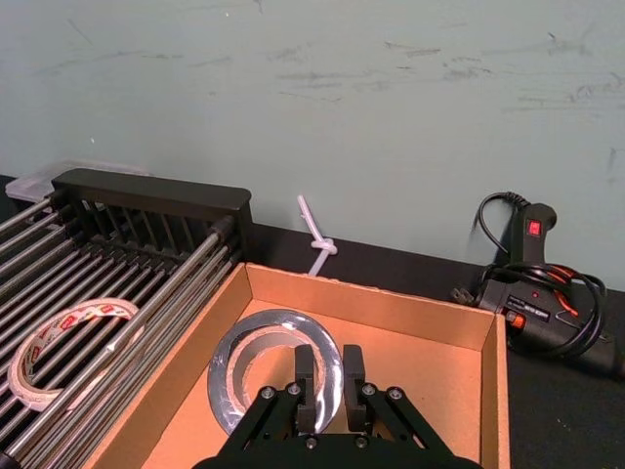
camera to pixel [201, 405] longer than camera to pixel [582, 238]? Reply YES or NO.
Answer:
NO.
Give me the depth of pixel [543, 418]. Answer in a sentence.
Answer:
The depth is 9.2 inches.
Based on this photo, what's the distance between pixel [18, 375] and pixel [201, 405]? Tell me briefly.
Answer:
Best guess: 5.0 inches.
